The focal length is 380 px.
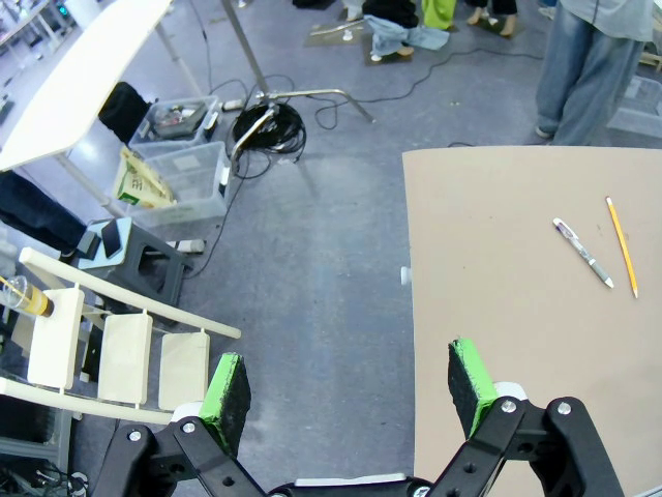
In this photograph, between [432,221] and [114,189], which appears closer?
[432,221]

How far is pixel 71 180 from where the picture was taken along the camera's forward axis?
2.19 m

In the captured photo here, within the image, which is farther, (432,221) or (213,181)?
(213,181)

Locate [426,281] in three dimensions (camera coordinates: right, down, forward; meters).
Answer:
(0.136, 0.039, 0.521)

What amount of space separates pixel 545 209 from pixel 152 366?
1.65 m

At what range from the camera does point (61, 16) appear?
322.4cm

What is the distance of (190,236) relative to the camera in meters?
1.81

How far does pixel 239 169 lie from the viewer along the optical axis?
190.4cm

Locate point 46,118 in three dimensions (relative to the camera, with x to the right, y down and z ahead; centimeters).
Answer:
(-107.5, -51.1, 105.7)

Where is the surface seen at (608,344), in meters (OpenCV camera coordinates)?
(0.397, 0.129, 0.420)

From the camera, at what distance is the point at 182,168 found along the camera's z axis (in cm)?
182.3

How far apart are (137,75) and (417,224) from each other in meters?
3.15

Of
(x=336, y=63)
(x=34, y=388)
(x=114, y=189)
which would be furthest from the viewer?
(x=336, y=63)

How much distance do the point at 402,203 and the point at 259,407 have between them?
1.04 m

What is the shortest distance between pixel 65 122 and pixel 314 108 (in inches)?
52.04

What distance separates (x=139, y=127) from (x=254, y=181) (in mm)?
924

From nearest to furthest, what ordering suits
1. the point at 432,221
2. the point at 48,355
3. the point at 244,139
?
the point at 432,221, the point at 48,355, the point at 244,139

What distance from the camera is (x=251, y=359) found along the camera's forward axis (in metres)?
1.46

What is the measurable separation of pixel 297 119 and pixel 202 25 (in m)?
1.89

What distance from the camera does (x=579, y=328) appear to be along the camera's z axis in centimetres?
44.1

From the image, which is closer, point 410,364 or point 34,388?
point 34,388

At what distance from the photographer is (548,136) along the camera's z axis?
5.144ft

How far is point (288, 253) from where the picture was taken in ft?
5.35
